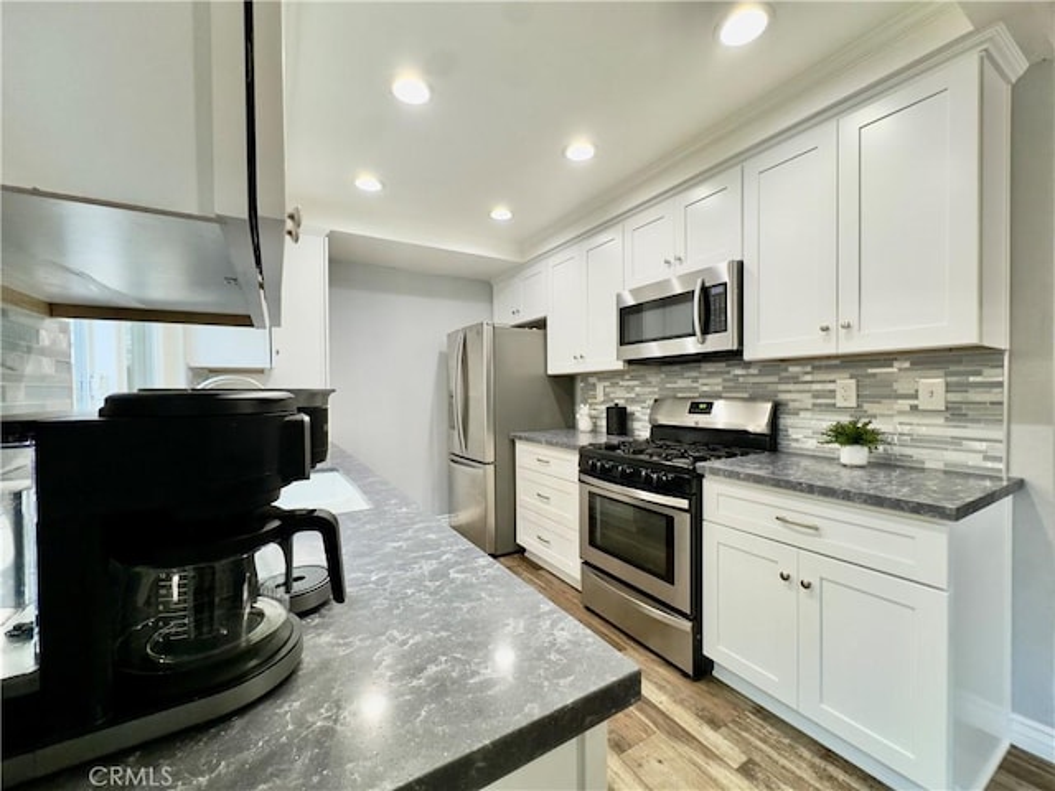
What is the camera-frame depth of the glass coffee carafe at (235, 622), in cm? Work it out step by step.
Edges: (120, 596), (346, 596)
True size parallel to the image plane ≈ 26.1 cm
Size in the image = 346 − 120 = 226 px
Focal length ≈ 440 px
Distance from the camera = focal length × true size / size in the image = 440 × 26.1 / 226 = 50.8 cm
